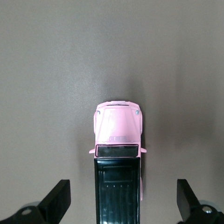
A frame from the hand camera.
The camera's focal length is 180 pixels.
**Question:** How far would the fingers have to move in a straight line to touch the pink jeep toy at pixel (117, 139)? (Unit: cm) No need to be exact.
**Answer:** 4

